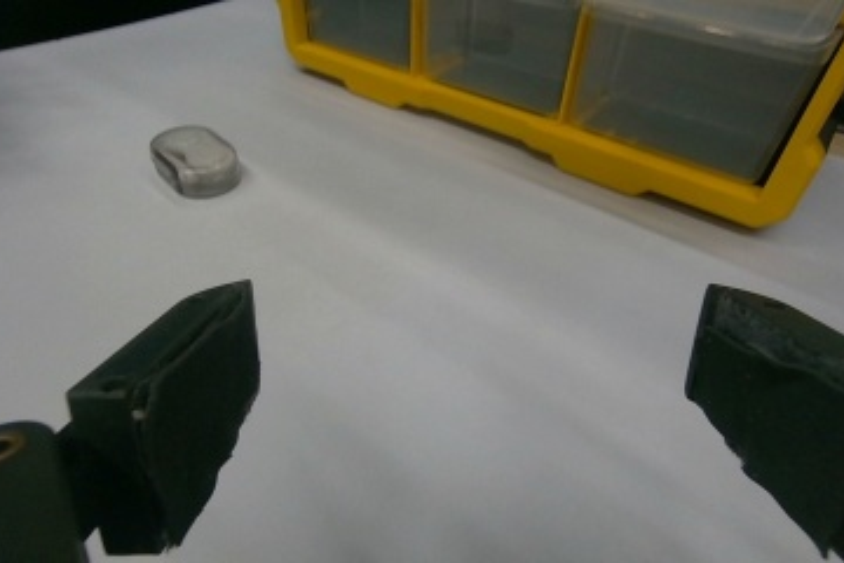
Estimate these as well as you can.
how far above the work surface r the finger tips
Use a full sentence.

To bring its tips level with the work surface, the hand must descend 9.1 centimeters.

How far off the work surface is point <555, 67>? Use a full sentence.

Measured up from the work surface, point <555, 67> is at 5.6 centimeters.

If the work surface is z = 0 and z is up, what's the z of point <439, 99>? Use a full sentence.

Point <439, 99> is 1.8 centimeters above the work surface.

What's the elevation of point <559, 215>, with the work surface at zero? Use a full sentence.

Point <559, 215> is 0.0 centimeters above the work surface.

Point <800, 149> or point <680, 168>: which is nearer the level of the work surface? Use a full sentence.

Of point <800, 149> and point <680, 168>, point <680, 168> is lower.

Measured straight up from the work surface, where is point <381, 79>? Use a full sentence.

Measured up from the work surface, point <381, 79> is at 1.9 centimeters.

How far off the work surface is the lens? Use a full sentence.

The lens's height over the work surface is 17.2 centimeters.

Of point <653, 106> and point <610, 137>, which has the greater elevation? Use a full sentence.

The one that's higher is point <653, 106>.

